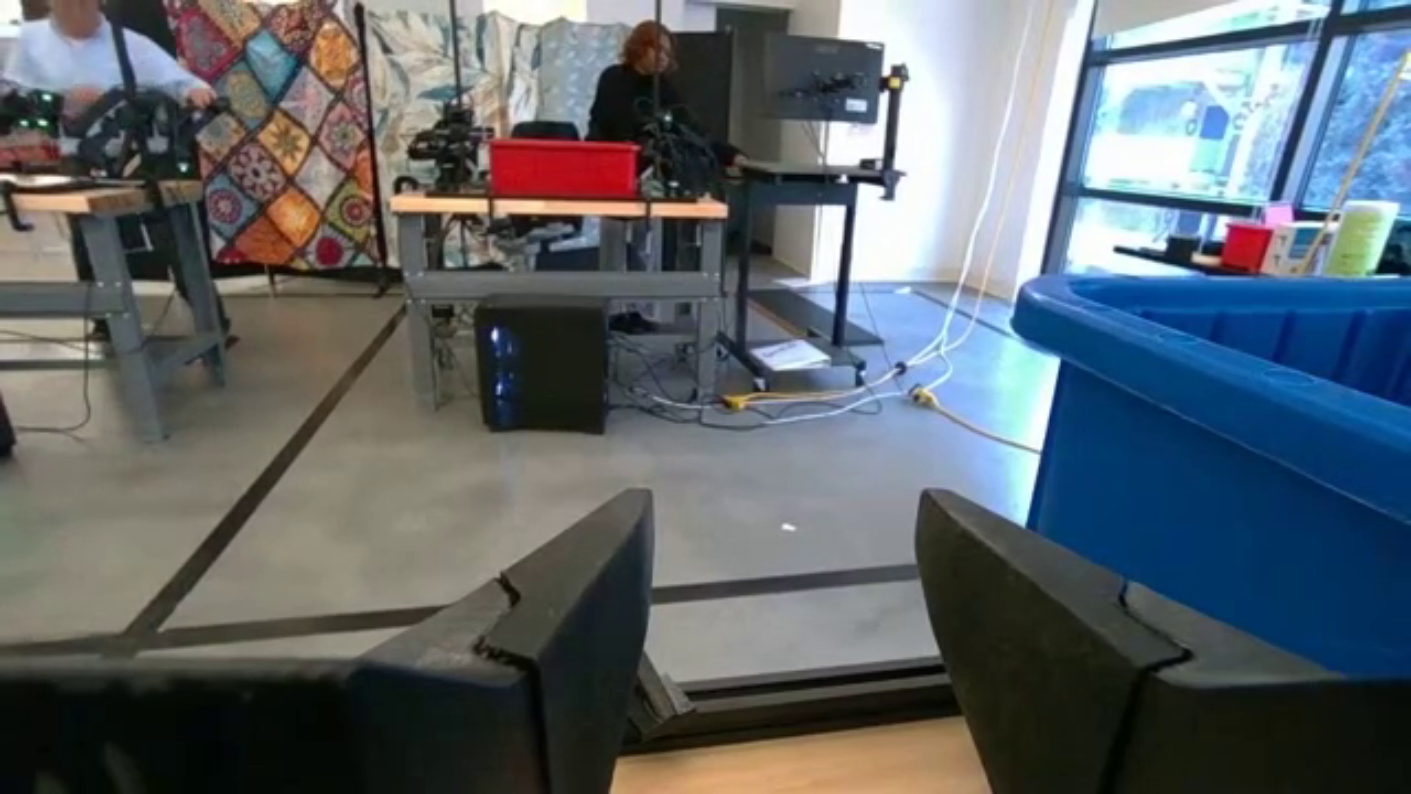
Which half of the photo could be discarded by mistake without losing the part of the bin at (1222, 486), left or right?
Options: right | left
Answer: left
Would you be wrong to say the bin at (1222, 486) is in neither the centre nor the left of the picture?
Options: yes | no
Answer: no
